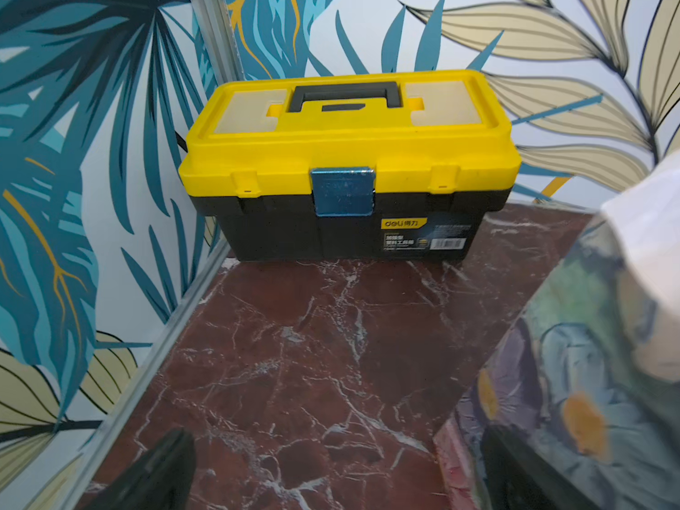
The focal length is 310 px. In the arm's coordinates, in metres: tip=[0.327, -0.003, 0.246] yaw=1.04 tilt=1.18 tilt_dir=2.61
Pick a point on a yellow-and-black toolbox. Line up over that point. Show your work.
Yellow-and-black toolbox: at (344, 154)
Spot straight below the gripper: (337, 509)
Gap right in the picture ~ 0.007 m
Gap up in the picture ~ 0.257 m
Picture right, in the arm's axes = (cos(yaw), sin(yaw)) = (cos(1.04), sin(1.04)) = (0.506, 0.862)
Picture up, in the arm's axes = (-sin(yaw), cos(yaw)) = (-0.862, 0.506)
Move = gap right * picture right + gap up * picture up = 0.007 * (0.506, 0.862) + 0.257 * (-0.862, 0.506) = (-0.218, 0.136) m
Goal = tip + move = (0.327, -0.003) + (-0.218, 0.136) = (0.109, 0.133) m
Length of the move = sqrt((-0.218)**2 + 0.136**2) = 0.257 m
Lined up before moving (within 0.02 m)? 0.257 >= 0.02, so no
